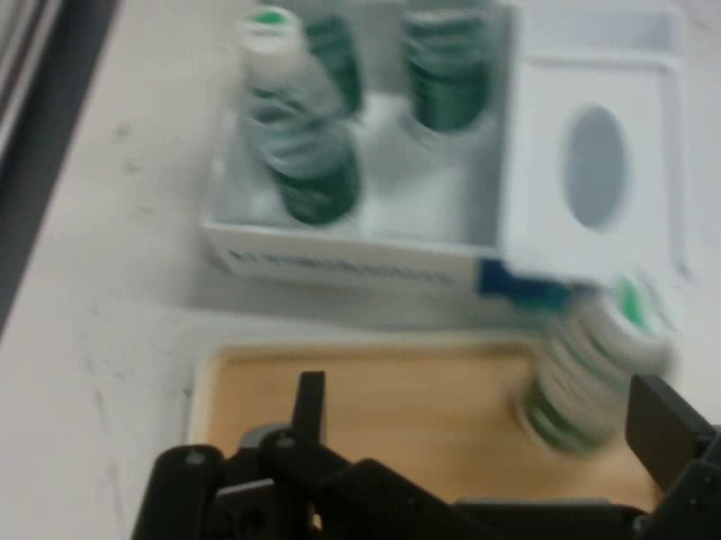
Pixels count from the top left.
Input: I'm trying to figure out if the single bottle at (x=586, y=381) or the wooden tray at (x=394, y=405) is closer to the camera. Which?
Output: The single bottle.
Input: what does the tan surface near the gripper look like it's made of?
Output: wood, by the look of it
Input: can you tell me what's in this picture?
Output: a blurry view of a black gripper over a tan tray with a green and white bottle at its right side, and behind it a white box holding more green and white bottles.
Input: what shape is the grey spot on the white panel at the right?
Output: an oval
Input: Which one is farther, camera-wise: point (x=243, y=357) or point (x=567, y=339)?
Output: Point (x=243, y=357).
